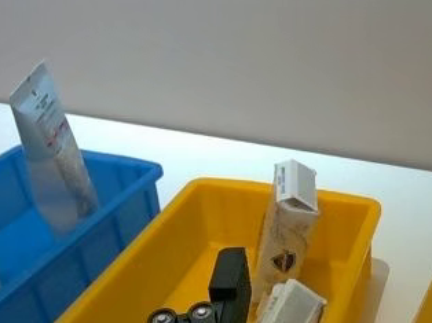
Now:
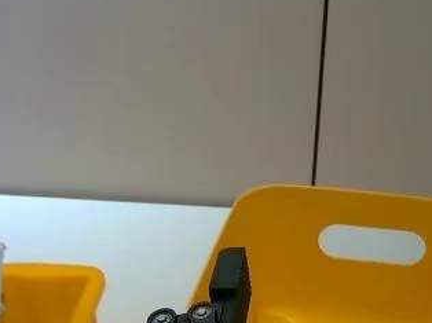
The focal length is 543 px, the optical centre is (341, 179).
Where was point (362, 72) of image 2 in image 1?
out of view
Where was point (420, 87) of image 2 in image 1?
out of view
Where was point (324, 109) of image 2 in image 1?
out of view
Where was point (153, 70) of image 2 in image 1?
[423, 52]
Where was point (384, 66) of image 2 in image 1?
out of view
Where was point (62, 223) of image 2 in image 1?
[336, 175]
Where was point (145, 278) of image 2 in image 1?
[401, 224]
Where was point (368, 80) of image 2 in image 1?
out of view
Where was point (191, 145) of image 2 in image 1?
out of view
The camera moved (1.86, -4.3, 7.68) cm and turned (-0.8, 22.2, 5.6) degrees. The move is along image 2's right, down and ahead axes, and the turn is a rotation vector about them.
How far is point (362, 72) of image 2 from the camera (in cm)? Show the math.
Same point in image 1: out of view, so can't triangulate
Depth by eye ≈ 49.1 cm
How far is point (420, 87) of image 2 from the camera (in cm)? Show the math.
Same point in image 1: out of view, so can't triangulate
Depth by eye ≈ 50.0 cm
